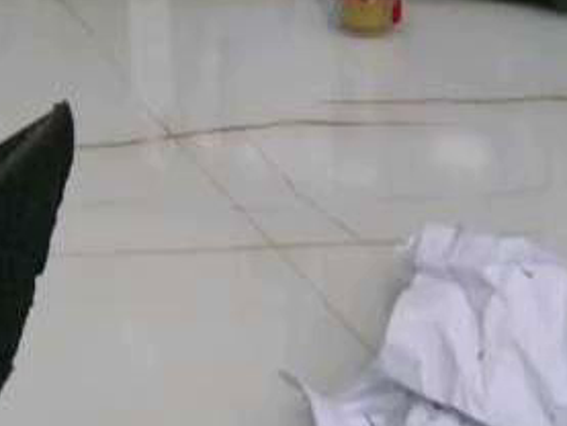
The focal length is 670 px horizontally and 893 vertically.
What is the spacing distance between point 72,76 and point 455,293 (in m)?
0.364

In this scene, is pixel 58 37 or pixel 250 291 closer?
pixel 250 291

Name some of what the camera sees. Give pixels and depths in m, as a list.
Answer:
- crumpled white tissue [492, 386]: 0.257 m

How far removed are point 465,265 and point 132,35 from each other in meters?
0.401

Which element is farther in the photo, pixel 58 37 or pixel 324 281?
pixel 58 37

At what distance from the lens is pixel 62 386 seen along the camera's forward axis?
30.3cm

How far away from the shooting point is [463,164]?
0.445 metres

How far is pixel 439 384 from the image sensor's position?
264mm

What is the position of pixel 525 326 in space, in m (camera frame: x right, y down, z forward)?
(0.095, 0.033, 0.266)

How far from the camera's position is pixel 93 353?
0.318m

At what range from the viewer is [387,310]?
34.1cm

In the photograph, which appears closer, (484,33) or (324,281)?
(324,281)

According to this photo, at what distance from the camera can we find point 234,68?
1.804ft

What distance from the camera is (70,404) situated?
0.970 feet

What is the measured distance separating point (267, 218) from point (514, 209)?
151mm

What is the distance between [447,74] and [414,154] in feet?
0.391

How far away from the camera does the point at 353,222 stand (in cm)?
39.6

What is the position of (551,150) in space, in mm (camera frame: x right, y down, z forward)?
(187, -33, 458)
